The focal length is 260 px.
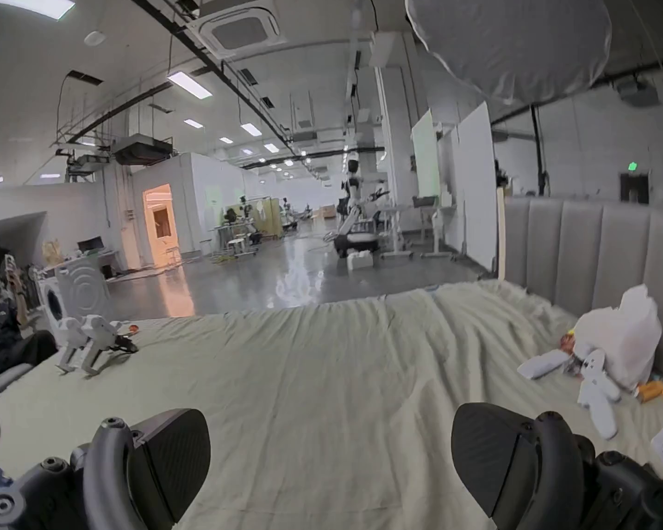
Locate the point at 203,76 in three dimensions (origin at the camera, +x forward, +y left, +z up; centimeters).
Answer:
(394.1, 248.7, 375.8)

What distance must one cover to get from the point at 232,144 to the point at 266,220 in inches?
104.75

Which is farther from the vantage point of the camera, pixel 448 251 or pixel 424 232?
pixel 424 232

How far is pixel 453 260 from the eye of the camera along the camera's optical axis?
3329mm

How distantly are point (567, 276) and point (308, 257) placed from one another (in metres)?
4.248

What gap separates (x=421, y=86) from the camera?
4895 millimetres

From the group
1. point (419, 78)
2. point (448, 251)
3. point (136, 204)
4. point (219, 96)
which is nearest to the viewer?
point (448, 251)

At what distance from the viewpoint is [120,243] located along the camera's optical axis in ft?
18.279

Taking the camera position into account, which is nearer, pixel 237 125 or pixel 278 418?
pixel 278 418

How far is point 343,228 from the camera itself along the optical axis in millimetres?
4125

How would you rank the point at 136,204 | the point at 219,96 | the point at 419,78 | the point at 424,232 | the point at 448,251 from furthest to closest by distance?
the point at 136,204 > the point at 219,96 > the point at 419,78 > the point at 424,232 > the point at 448,251

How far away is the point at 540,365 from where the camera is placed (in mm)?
407

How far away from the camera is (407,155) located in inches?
205.04

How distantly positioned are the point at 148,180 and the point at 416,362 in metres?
8.061

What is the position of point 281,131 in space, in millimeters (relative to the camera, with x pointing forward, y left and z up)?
(6946, 1434, 3871)

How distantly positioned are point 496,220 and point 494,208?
127 mm

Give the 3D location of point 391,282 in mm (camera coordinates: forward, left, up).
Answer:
(2722, -637, -184)

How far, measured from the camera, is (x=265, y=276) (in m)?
3.837

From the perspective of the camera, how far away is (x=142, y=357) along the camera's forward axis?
2.230 feet

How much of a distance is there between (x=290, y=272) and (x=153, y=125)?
563.3 cm

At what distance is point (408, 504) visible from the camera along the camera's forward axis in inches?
9.07

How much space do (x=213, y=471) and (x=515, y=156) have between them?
30.273ft

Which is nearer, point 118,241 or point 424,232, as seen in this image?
point 424,232
